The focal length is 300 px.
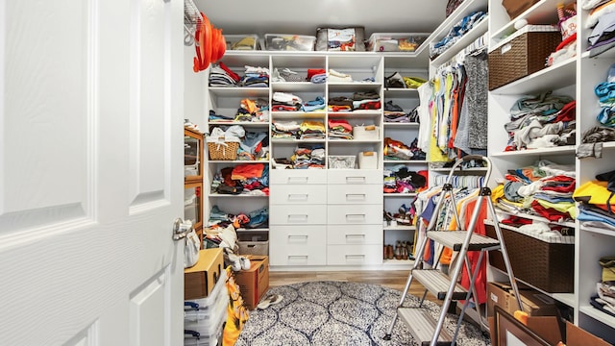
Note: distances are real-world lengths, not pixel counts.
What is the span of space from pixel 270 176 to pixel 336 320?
1.46 metres

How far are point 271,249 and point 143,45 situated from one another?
8.17ft

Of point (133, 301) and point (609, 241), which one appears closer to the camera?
point (133, 301)

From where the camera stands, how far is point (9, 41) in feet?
1.17

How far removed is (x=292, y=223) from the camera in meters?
2.95

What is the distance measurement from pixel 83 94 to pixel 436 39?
2.82m

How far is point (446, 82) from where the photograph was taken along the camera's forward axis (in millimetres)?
2301

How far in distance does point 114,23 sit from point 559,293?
1.89m

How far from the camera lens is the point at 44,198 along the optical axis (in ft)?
1.34

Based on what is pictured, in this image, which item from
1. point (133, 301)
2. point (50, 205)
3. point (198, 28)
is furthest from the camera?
point (198, 28)

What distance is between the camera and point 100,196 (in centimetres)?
52

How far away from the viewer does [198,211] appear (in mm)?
2258

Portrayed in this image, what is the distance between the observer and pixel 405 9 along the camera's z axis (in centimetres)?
266

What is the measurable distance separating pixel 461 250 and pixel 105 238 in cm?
136

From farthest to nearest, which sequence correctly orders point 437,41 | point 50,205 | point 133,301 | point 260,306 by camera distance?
1. point 437,41
2. point 260,306
3. point 133,301
4. point 50,205

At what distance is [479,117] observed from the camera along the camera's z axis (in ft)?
6.43

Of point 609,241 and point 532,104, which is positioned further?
point 532,104

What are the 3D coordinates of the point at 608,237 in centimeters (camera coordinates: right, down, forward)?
(123, 26, 123)

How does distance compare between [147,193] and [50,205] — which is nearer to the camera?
[50,205]

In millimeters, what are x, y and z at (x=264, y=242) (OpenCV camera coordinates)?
(-414, 675, 2914)

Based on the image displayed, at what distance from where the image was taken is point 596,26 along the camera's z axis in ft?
3.83

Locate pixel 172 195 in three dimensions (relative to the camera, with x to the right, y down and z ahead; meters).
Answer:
(-0.37, 0.06, 0.82)

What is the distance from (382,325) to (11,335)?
1.92m
